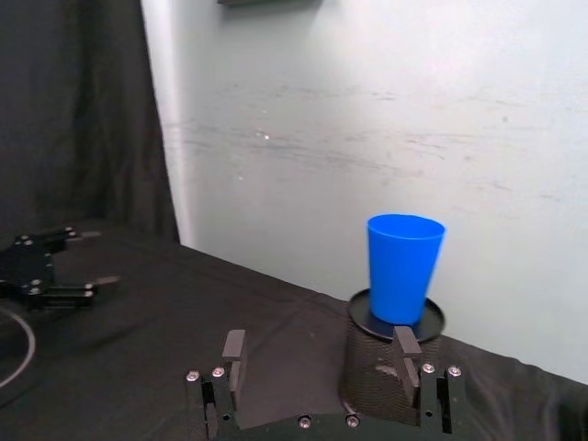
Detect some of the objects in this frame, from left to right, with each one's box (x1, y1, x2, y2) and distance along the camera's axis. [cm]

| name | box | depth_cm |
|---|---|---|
| black mesh pen holder | [339, 289, 445, 425] | 30.4 |
| blue plastic cup | [368, 214, 446, 325] | 27.1 |

